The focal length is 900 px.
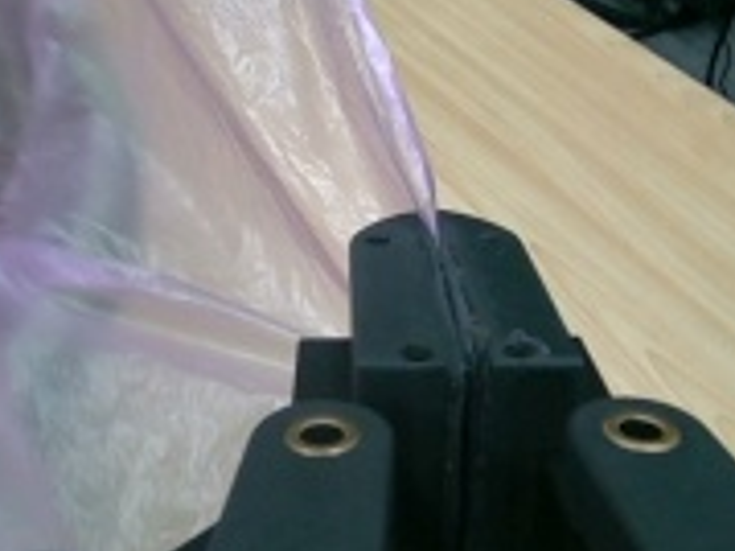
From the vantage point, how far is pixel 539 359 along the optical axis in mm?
81

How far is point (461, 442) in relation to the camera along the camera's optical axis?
0.272 ft

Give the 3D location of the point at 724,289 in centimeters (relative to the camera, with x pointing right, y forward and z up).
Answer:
(16.6, 41.7, -0.6)

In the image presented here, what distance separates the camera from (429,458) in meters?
0.081

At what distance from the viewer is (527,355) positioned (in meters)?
0.082

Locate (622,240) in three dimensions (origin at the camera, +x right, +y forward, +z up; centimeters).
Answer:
(12.3, 43.3, 1.7)

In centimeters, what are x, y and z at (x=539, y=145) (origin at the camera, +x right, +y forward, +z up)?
(9.3, 47.9, 7.0)

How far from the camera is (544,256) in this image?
1.382 feet

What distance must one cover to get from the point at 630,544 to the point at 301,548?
0.022 m

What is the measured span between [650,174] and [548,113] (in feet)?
0.223

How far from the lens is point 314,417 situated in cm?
7.3

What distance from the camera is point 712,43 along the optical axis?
176.7cm

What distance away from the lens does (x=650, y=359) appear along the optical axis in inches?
15.15

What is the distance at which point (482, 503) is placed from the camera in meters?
0.083
